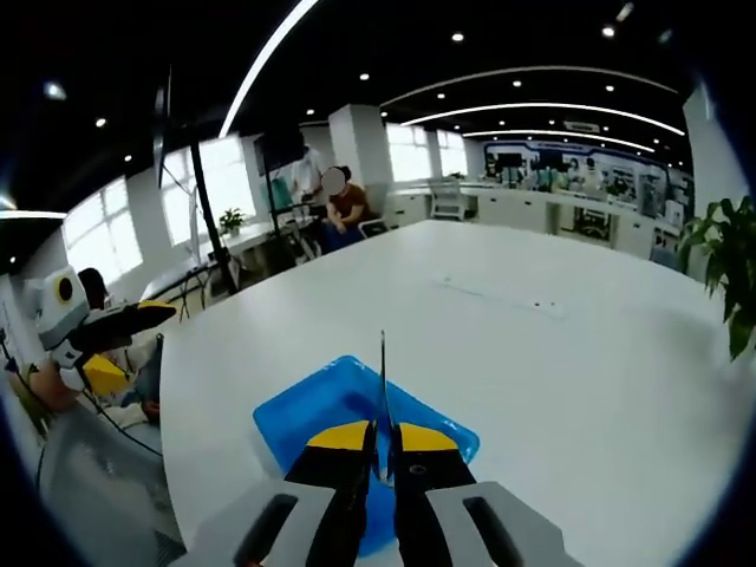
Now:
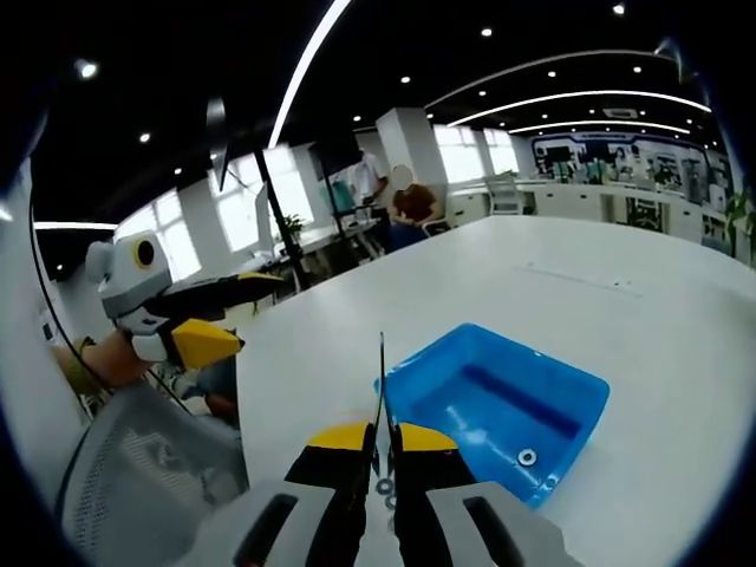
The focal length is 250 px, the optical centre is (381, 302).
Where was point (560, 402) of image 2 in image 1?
hidden
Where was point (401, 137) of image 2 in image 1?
[351, 134]
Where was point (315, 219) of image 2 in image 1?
[257, 213]
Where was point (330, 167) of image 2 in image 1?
[271, 162]
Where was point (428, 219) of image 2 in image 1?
[365, 218]
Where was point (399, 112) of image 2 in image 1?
[353, 109]
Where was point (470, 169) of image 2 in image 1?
[418, 169]
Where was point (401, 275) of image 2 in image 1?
[317, 287]
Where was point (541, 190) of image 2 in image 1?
[485, 195]
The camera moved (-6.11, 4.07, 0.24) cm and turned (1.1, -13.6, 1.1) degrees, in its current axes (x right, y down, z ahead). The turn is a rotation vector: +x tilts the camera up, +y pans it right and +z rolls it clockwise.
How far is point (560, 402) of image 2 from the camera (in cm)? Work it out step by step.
Same point in image 1: hidden, so can't triangulate
Depth by eye ≈ 15.9 cm
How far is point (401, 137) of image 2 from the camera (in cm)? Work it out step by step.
Same point in image 1: (351, 134)
Lens distortion: too large to triangulate
Depth by eye ≈ 325.2 cm
